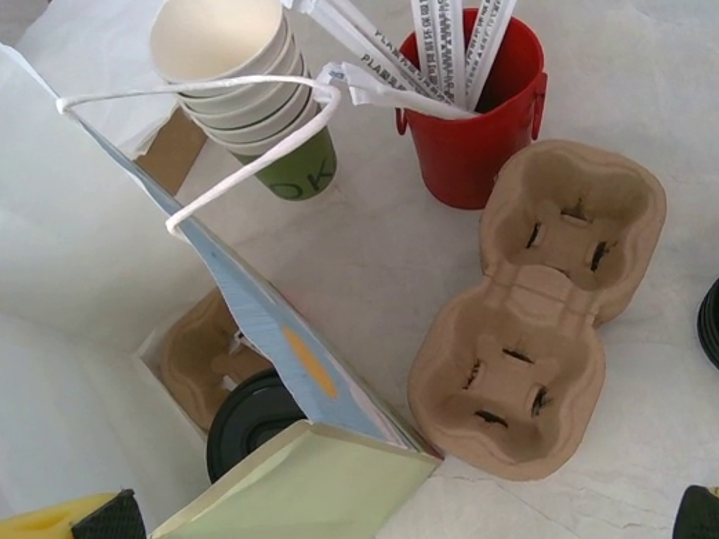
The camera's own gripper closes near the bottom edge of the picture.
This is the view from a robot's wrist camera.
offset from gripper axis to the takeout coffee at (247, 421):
Left: 85 millimetres, down: 110 millimetres.
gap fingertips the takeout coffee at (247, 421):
220 millimetres.
